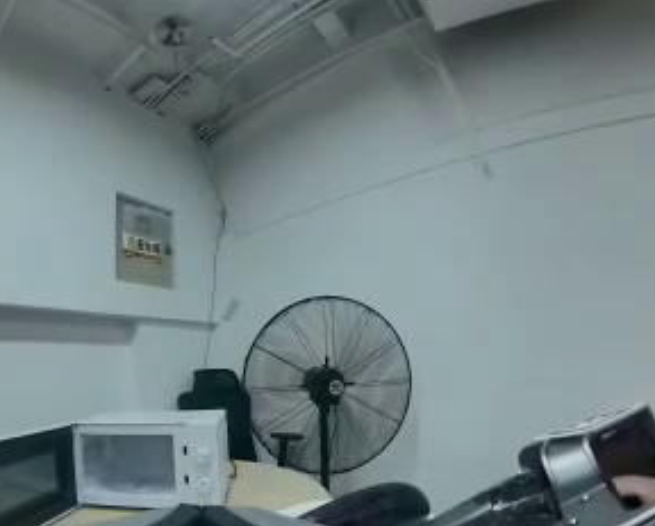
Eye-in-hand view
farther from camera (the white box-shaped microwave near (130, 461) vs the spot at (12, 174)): The spot at (12, 174).
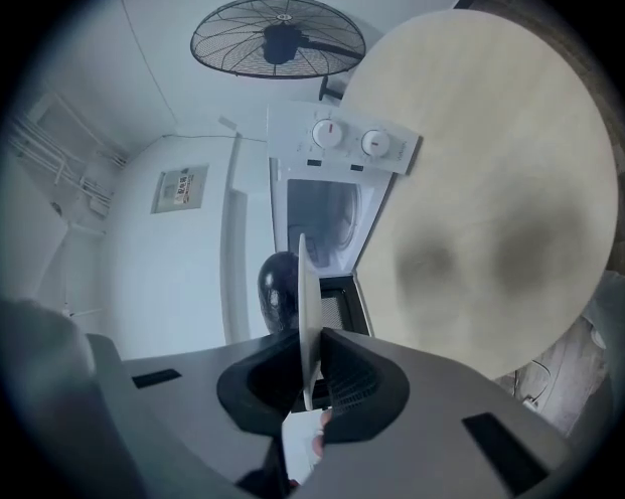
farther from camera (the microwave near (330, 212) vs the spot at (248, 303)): The spot at (248, 303).
